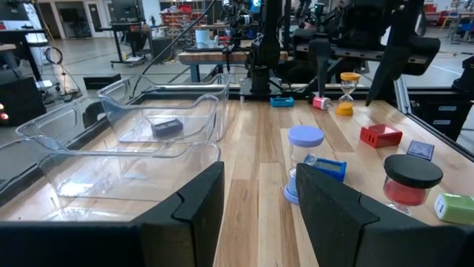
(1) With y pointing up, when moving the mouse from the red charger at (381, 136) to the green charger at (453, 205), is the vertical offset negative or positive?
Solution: negative
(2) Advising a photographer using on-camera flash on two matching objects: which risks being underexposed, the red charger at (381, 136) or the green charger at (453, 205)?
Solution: the red charger
